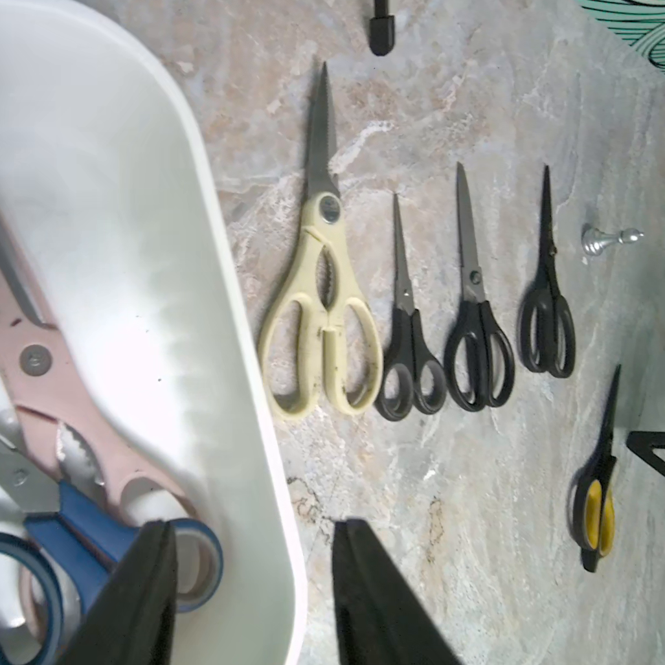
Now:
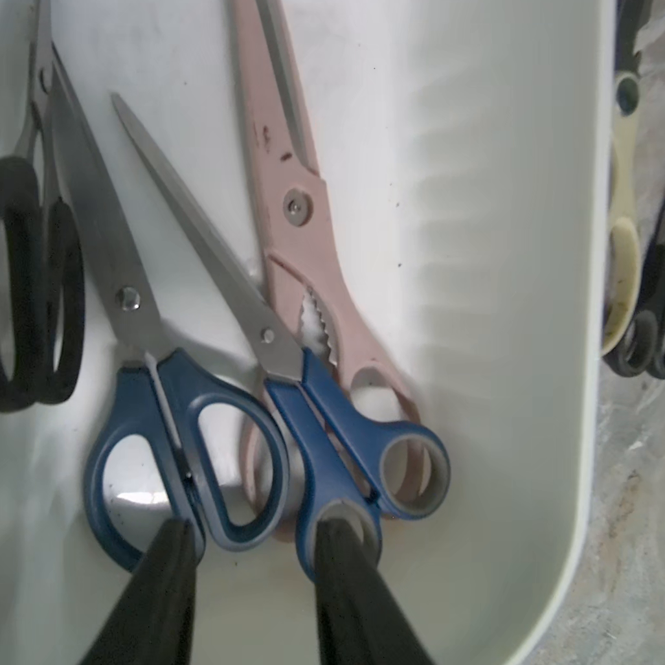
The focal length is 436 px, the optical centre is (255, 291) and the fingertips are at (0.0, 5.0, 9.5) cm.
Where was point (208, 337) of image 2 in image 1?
out of view
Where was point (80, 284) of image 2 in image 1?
out of view
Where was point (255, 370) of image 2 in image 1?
[18, 510]
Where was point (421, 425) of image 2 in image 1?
[195, 519]
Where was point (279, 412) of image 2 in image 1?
[41, 545]
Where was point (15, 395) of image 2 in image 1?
out of view
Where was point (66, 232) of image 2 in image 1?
out of view
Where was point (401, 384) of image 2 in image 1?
[174, 484]
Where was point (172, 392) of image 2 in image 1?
out of view
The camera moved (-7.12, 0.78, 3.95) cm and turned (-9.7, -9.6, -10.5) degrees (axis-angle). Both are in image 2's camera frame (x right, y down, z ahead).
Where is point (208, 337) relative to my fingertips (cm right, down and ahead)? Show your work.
Same point in image 1: out of view, so can't triangulate
Depth by eye ≈ 15.1 cm
Right of the camera = (x - centre x) · depth / focal length = (208 - 255) · 15.1 / 436 = -1.6 cm
Down from the camera = (y - centre y) · depth / focal length = (337 - 291) · 15.1 / 436 = 1.6 cm
From the fingertips = (right, down, depth) - fingertips = (-1.6, 1.6, 15.1) - (0.0, 5.0, 9.5) = (-1.6, -3.4, 5.6) cm
Would the fingertips close on that exact spot? no
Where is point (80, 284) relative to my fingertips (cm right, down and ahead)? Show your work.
Same point in image 1: out of view, so can't triangulate
Depth by eye ≈ 12.8 cm
Right of the camera = (x - centre x) · depth / focal length = (80 - 255) · 12.8 / 436 = -5.1 cm
Down from the camera = (y - centre y) · depth / focal length = (284 - 291) · 12.8 / 436 = -0.2 cm
From the fingertips = (right, down, depth) - fingertips = (-5.1, -0.2, 12.8) - (0.0, 5.0, 9.5) = (-5.1, -5.2, 3.3) cm
Would the fingertips close on that exact spot? no
